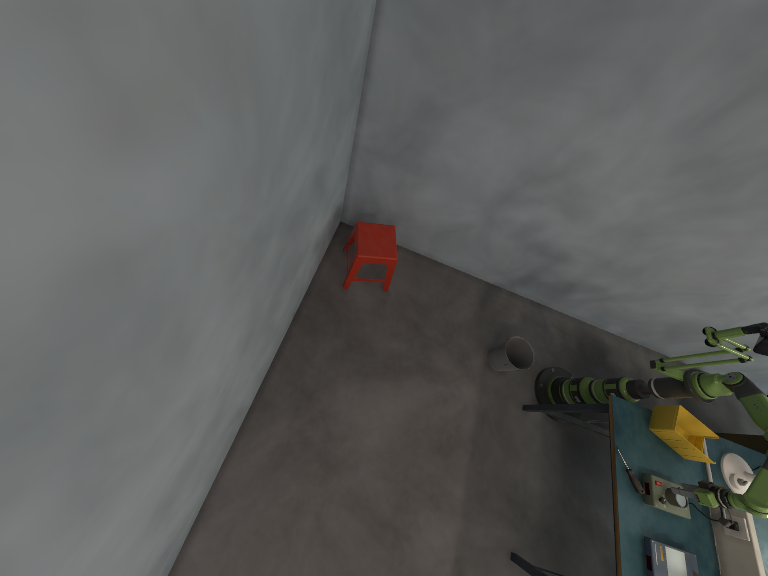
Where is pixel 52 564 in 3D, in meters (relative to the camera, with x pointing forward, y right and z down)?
(0.544, -0.634, 0.528)

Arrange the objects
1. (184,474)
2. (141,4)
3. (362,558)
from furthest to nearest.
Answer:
1. (362,558)
2. (184,474)
3. (141,4)

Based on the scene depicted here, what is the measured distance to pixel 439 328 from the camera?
7.436 ft

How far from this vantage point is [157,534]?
3.408ft

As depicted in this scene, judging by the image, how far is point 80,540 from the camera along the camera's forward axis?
600 mm

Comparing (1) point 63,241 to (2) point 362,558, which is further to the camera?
(2) point 362,558

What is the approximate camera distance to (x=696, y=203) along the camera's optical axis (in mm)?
1418

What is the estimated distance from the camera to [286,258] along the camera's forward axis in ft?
4.21

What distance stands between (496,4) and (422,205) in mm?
1069

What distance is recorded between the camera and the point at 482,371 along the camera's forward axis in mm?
2212

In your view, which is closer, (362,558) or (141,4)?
(141,4)

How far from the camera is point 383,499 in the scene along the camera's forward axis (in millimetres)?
1738

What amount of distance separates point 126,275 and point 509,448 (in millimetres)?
2362

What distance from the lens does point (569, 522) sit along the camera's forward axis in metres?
1.94

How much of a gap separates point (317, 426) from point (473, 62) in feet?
6.84

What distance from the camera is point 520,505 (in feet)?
6.26

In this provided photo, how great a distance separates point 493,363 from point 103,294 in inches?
88.41

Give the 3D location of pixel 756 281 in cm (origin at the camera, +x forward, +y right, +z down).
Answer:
(170.5, 223.3, -3.9)

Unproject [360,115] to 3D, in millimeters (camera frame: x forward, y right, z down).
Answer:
(1551, -128, -941)

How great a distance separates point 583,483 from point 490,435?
77.5cm

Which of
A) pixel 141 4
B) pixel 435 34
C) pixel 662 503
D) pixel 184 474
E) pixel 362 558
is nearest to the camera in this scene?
pixel 141 4

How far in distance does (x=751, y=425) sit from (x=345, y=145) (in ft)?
14.11
